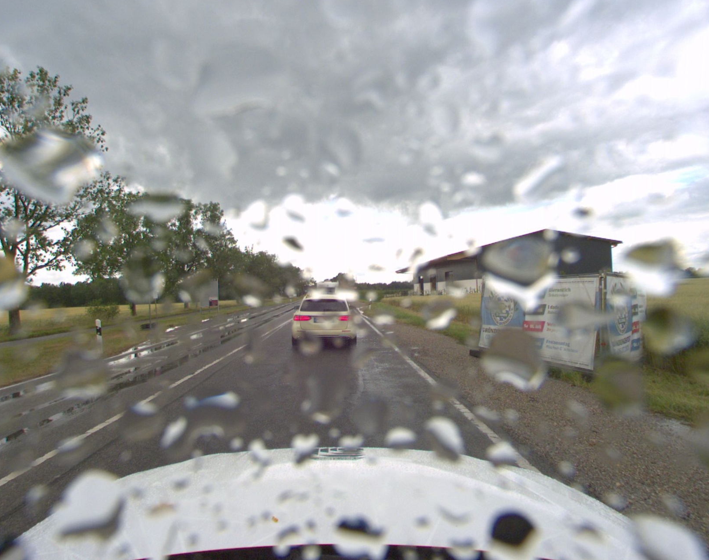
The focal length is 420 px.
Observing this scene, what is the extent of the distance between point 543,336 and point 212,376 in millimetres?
6671

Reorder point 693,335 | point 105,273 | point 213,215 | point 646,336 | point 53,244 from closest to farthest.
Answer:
1. point 693,335
2. point 646,336
3. point 53,244
4. point 105,273
5. point 213,215

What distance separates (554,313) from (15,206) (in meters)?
25.7

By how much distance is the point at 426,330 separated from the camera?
56.8ft

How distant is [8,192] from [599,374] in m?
23.5

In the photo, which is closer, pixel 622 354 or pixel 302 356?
pixel 622 354

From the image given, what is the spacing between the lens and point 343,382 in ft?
35.3

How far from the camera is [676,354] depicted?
28.8ft

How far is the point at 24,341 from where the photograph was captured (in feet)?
59.7

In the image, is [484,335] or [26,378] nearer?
[26,378]

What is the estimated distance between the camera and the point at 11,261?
70.2 feet

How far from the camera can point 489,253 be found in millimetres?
71252

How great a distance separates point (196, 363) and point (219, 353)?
5.06ft

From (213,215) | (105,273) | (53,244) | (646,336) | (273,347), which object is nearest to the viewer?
(646,336)

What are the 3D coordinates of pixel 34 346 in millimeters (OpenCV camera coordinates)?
(-12032, 2477, 14931)

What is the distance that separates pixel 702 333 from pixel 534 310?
2.78 m

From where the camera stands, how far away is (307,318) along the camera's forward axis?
10.9 m

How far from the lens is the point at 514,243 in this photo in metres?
71.4

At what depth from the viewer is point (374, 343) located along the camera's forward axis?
1222 cm

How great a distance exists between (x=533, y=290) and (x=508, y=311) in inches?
35.9

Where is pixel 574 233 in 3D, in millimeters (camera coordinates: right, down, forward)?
(35190, -7347, 71178)

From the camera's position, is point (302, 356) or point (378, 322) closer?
point (302, 356)

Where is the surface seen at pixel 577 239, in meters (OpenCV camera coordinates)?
(36.08, -6.44, 71.82)
